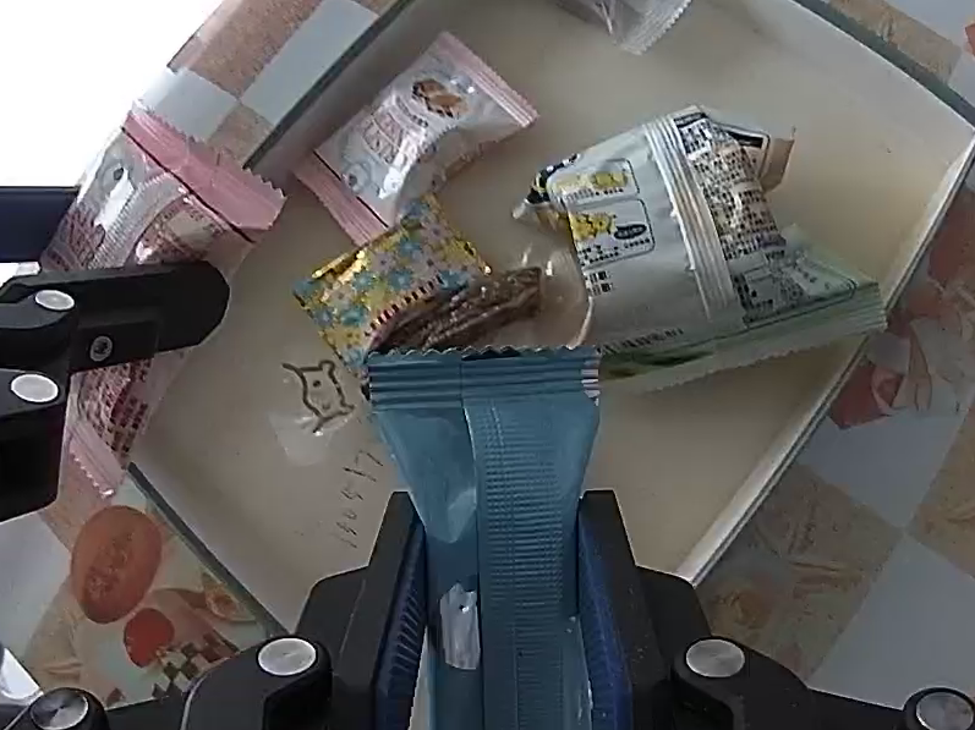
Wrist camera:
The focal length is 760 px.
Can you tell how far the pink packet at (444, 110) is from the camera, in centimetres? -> About 26.2 cm.
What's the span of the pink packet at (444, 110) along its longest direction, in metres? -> About 0.081 m.
